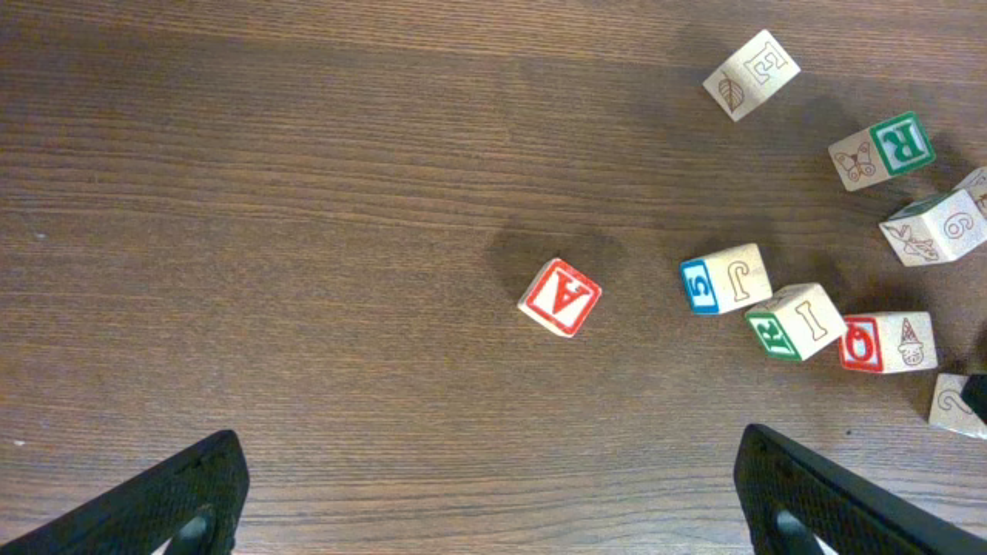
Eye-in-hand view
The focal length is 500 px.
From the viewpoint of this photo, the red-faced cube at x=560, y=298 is 252 mm away.
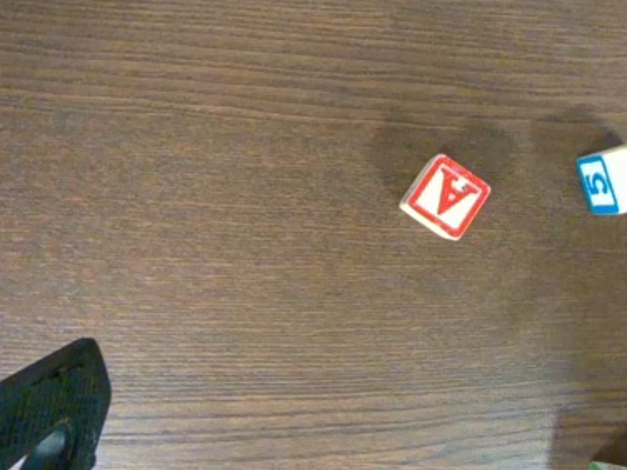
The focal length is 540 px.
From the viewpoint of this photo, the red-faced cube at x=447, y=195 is 250 mm away.
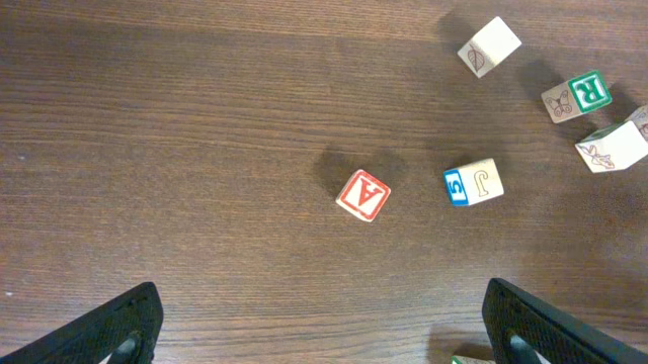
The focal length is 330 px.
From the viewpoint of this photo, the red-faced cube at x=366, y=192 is 250 mm away.
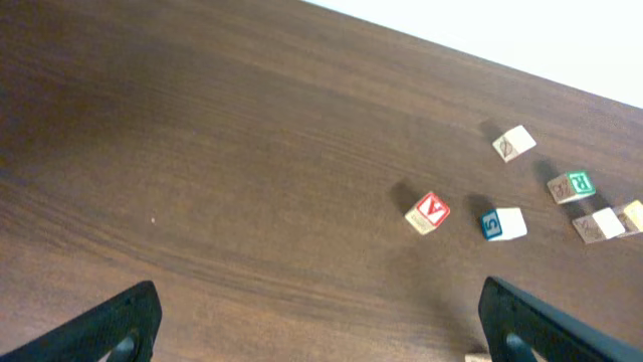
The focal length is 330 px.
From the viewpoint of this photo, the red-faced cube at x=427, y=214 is 349 mm away.
